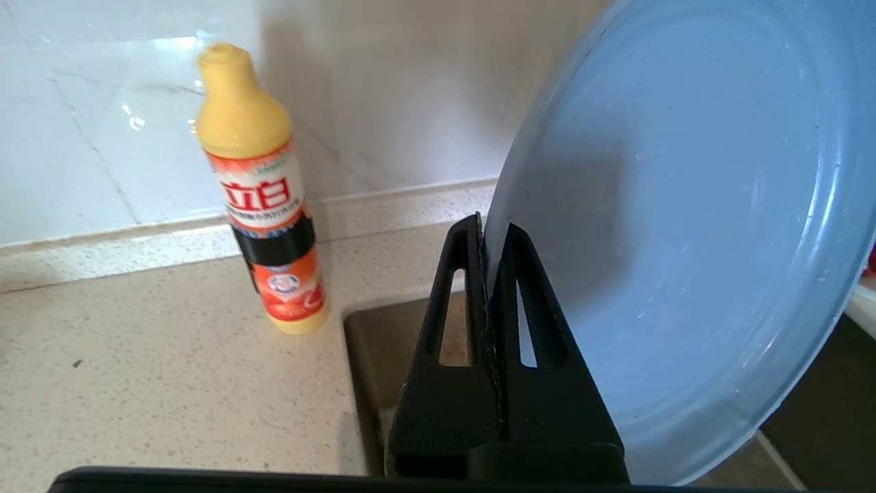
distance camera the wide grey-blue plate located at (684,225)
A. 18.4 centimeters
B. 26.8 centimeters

A. 18.4 centimeters

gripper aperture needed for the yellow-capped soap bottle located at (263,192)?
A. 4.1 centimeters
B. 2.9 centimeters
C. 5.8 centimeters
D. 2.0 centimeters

C. 5.8 centimeters

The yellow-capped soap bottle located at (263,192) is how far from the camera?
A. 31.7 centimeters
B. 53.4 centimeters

A. 31.7 centimeters

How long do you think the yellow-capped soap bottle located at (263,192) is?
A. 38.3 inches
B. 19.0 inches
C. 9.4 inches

C. 9.4 inches

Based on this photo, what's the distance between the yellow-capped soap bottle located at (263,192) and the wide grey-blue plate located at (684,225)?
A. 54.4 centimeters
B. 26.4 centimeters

B. 26.4 centimeters

